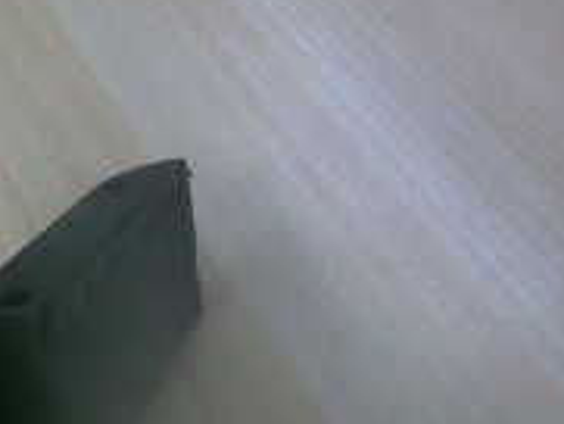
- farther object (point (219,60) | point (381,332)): point (219,60)
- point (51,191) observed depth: 120 mm
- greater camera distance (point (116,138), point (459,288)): point (116,138)
